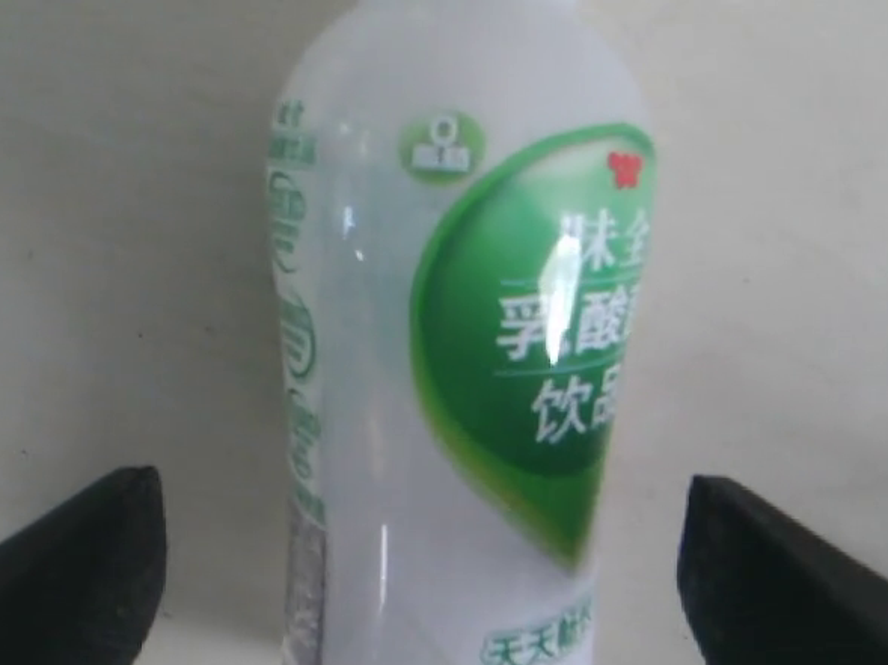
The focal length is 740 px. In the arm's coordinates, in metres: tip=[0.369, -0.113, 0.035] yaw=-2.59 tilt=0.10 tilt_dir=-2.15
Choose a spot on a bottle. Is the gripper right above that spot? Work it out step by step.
Bottle: at (444, 379)
Spot straight below the gripper: (435, 526)
Error right in the picture ≈ 0.001 m
Error up in the picture ≈ 0.028 m
Picture right, in the arm's axes = (cos(yaw), sin(yaw)) = (cos(-2.59), sin(-2.59)) = (-0.852, -0.524)
Picture up, in the arm's axes = (-sin(yaw), cos(yaw)) = (0.524, -0.852)
Move = error right · picture right + error up · picture up = 0.001 · (-0.852, -0.524) + 0.028 · (0.524, -0.852) = (0.014, -0.024) m
Goal = tip + move = (0.369, -0.113) + (0.014, -0.024) = (0.383, -0.137) m
Length of the move = √(0.014² + (-0.024)²) = 0.028 m
Lined up (within 0.02 m)? 0.028 ≥ 0.02, so no
